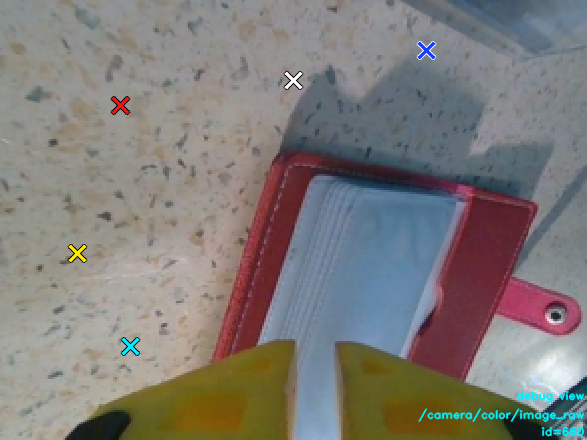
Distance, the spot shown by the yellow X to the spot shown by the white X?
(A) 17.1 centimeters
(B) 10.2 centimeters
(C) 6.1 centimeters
(C) 6.1 centimeters
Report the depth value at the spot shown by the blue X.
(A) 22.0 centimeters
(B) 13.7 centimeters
(B) 13.7 centimeters
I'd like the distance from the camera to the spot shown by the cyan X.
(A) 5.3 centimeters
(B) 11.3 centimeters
(B) 11.3 centimeters
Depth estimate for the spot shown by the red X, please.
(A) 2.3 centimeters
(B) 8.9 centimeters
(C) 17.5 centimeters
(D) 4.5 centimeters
(B) 8.9 centimeters
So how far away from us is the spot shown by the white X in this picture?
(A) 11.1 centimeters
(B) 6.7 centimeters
(A) 11.1 centimeters
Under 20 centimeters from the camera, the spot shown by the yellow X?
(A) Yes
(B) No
(A) Yes
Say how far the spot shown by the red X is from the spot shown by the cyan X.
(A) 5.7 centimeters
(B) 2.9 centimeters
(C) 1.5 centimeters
(A) 5.7 centimeters
